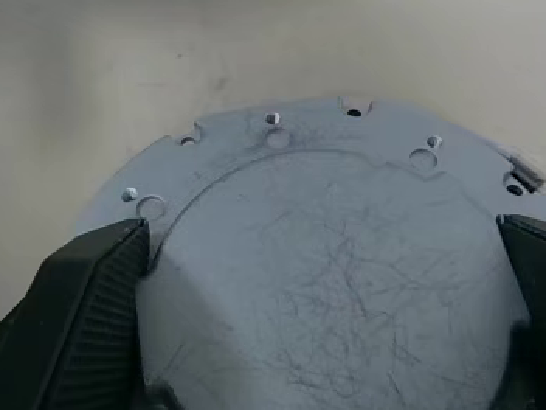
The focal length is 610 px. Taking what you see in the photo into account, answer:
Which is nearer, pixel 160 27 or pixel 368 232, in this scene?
pixel 368 232

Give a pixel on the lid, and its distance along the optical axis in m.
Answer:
(332,312), 0.090 m

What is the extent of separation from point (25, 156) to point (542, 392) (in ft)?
0.392

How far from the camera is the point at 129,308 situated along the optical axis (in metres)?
0.088

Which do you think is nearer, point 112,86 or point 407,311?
point 407,311

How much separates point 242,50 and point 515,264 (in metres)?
0.095

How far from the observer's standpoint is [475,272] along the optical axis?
3.69 inches

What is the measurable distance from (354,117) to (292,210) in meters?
0.025

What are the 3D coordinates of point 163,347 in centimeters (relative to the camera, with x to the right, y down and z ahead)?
(-1.6, 2.0, 8.8)

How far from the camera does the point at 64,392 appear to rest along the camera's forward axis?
6.3 cm

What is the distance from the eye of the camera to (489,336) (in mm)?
88

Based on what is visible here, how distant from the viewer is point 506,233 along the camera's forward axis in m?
0.097

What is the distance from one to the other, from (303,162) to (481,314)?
3.7cm

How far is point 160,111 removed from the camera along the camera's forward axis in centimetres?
15.2

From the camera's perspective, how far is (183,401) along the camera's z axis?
0.084 meters

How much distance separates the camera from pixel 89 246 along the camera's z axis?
8.4 cm

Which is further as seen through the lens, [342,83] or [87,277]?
[342,83]

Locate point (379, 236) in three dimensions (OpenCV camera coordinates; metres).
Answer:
(0.017, 0.005, 0.097)
